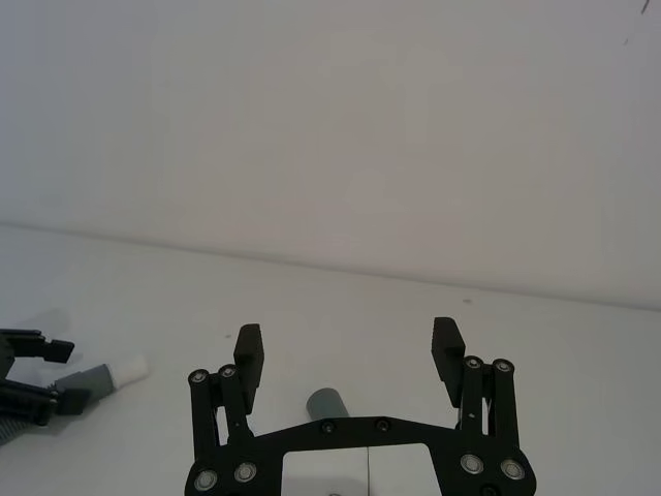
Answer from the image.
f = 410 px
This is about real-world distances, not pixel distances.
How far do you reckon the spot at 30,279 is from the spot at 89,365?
~19.6 centimeters
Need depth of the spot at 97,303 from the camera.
46.2 centimeters, roughly.
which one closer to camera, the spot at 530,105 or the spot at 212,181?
The spot at 530,105, by the look of it.
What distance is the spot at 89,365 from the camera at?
Around 38.3 centimeters.
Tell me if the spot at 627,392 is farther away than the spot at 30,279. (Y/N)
N
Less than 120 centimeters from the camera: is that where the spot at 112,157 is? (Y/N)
Y
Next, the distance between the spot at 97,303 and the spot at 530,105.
Straight line: 50.8 centimeters.
